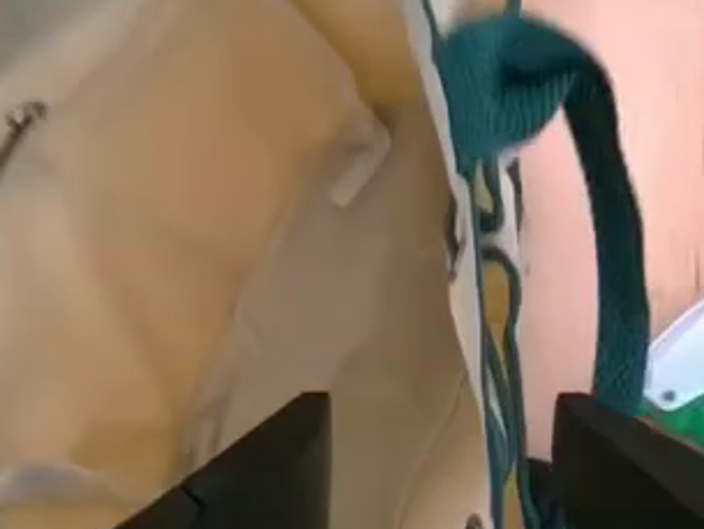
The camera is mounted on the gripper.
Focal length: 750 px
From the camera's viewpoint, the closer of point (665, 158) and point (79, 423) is point (79, 423).
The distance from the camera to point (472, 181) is 125 mm.
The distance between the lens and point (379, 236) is 274 mm.
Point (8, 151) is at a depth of 180 mm.
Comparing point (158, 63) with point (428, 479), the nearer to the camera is point (158, 63).
